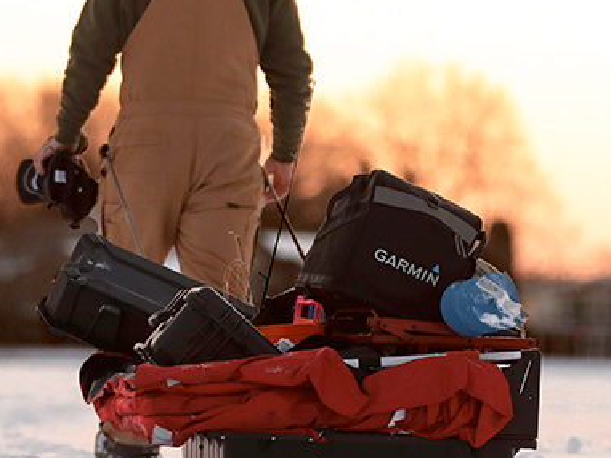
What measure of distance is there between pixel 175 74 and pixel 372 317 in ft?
3.11

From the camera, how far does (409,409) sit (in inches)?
162

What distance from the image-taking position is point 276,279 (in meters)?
39.2

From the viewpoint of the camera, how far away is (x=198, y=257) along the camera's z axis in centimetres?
494

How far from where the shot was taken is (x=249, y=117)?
195 inches

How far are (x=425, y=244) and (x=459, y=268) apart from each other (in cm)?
11

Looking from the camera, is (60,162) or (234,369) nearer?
(234,369)

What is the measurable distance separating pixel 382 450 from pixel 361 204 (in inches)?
24.2

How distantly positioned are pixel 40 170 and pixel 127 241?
1.02 ft

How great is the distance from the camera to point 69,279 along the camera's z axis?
449cm

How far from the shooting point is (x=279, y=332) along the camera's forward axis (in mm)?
4421

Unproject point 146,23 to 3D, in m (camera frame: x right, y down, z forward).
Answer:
(-0.42, -0.55, 4.77)

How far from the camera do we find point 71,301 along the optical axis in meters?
4.47

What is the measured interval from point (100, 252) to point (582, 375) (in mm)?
24725

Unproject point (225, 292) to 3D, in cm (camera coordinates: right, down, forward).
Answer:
(-22, 18, 503)

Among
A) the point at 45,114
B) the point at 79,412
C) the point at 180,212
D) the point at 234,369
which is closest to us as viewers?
the point at 234,369

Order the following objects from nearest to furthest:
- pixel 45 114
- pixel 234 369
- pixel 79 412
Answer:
pixel 234 369 < pixel 79 412 < pixel 45 114

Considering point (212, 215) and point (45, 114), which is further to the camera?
point (45, 114)

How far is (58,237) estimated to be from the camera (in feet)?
165

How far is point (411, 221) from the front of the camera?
4.33 m

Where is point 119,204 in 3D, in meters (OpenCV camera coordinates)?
(-0.51, -0.07, 4.91)

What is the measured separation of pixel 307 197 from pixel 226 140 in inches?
1741
